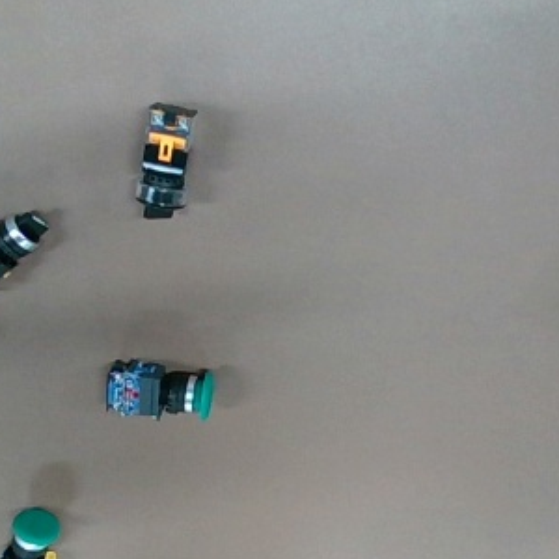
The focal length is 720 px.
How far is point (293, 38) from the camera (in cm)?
48.4
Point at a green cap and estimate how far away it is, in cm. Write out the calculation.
Position in the image: (34, 528)
Endpoints: (13, 528), (60, 528)
Apparent size = 60 - 13 = 47 px
Real size ~ 3.6 cm
Distance = focal length * real size / apparent size = 720 * 3.6 / 47 = 55.1 cm
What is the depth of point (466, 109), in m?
0.51
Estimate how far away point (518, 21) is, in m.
0.48
